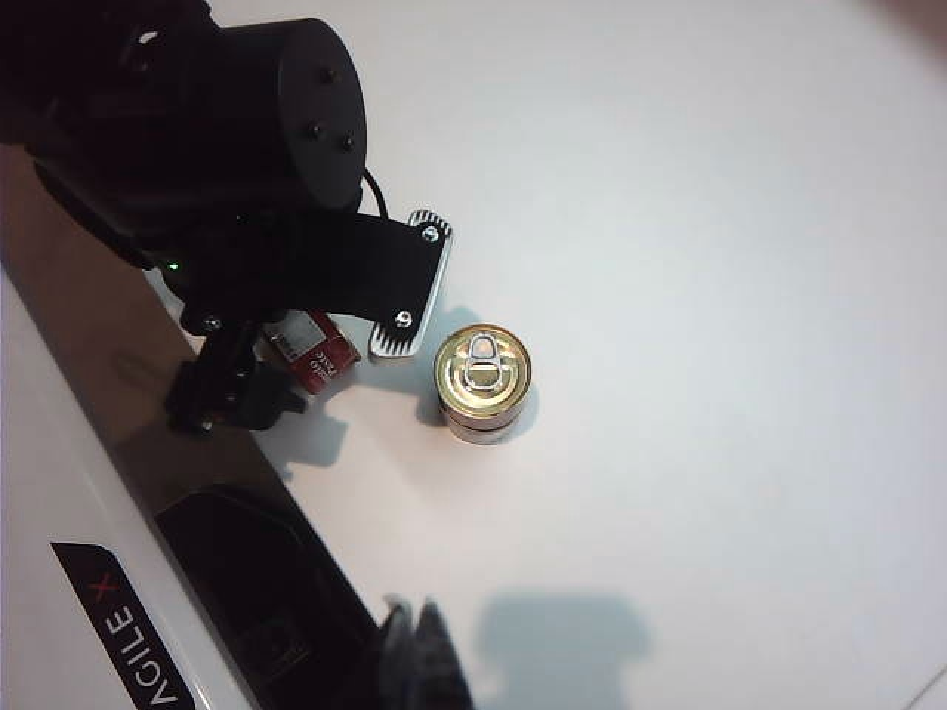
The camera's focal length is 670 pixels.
### Quick check: width of the can at (481, 363)?
(A) 80 mm (B) 51 mm
B

### Let me know the depth of the can at (481, 363).
(A) 686 mm (B) 198 mm (C) 368 mm
C

